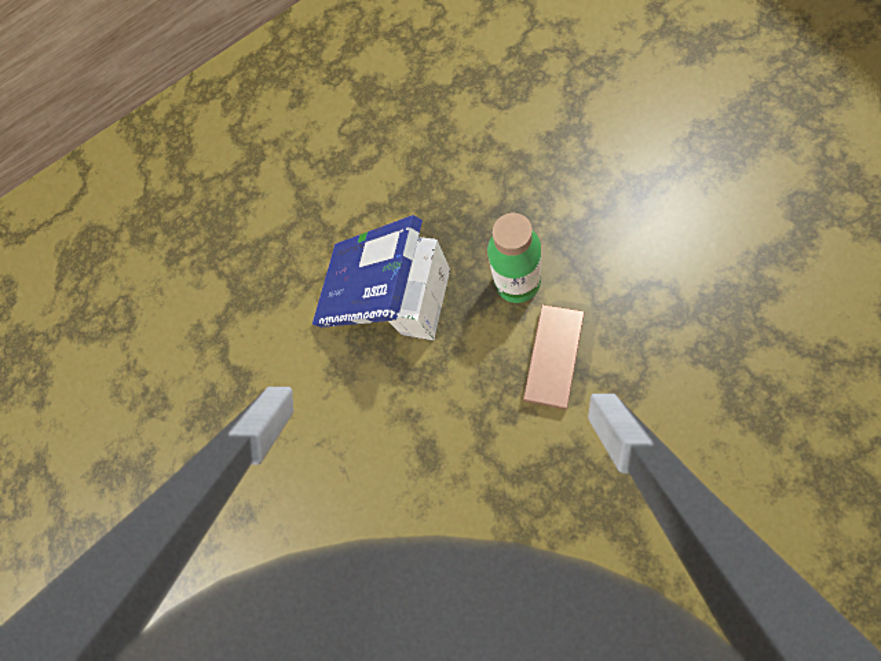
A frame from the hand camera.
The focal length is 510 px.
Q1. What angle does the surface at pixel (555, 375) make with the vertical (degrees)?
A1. 90

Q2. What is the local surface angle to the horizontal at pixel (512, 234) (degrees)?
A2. 0

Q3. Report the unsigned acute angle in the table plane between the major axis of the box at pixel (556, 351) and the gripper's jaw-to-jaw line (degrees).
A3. 78

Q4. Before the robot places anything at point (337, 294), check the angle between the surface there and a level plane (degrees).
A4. 39

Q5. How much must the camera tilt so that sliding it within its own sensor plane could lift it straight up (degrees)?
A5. 71

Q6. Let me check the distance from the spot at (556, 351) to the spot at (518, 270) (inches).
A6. 3

